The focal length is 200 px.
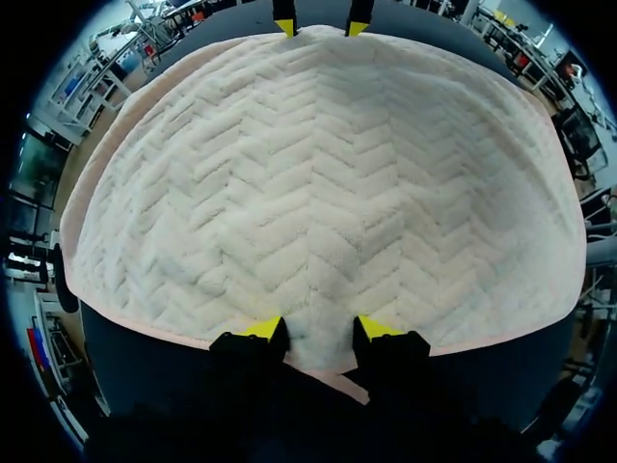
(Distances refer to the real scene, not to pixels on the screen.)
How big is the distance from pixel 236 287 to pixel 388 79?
0.610ft

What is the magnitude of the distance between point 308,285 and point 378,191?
0.211 feet

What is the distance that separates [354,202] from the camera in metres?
0.11

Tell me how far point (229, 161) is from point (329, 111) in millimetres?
71

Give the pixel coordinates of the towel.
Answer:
(318, 193)

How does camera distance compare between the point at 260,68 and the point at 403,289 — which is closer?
the point at 403,289

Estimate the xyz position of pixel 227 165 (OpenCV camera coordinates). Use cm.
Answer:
(-5.5, -4.5, 11.2)

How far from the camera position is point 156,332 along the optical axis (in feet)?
0.33

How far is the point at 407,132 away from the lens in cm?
11.2

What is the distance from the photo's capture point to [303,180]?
110 millimetres

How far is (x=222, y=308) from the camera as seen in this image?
105mm

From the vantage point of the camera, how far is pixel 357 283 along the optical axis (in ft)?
0.34

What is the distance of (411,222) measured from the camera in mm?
108

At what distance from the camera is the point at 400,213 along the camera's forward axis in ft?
0.35

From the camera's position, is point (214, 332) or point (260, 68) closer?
point (214, 332)

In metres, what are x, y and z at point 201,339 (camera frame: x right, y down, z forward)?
(-0.073, 0.063, 0.103)

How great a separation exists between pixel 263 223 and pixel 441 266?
0.10 meters
